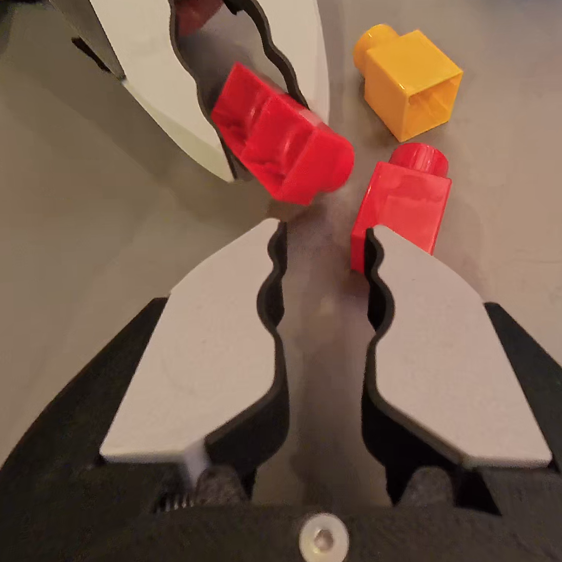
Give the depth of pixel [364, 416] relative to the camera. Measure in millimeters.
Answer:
83 millimetres
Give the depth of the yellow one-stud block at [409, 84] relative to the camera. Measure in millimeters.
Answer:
178 millimetres
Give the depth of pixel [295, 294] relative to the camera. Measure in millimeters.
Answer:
181 millimetres
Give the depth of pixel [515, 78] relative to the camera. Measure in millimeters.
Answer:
211 millimetres
